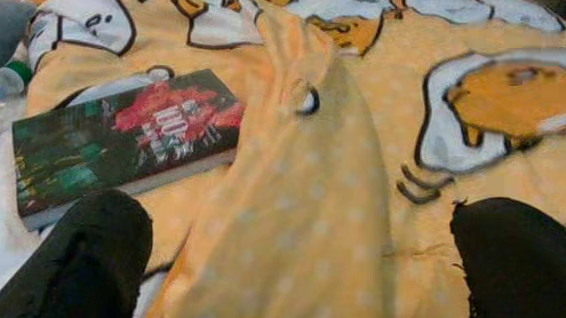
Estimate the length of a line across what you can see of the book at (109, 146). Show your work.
Real size ~ 19.4 cm
Edges: (16, 178), (239, 104)
Size in the image = sqrt((239 - 16)**2 + (178 - 104)**2) = 235 px
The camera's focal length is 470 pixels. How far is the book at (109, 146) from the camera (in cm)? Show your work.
Distance from the camera = focal length * real size / size in the image = 470 * 19.4 / 235 = 38.8 cm
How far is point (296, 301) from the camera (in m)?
0.285
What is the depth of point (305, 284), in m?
0.289
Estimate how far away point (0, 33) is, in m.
0.515
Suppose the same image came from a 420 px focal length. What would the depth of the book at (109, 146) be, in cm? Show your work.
Distance from the camera = focal length * real size / size in the image = 420 * 19.4 / 235 = 34.7 cm
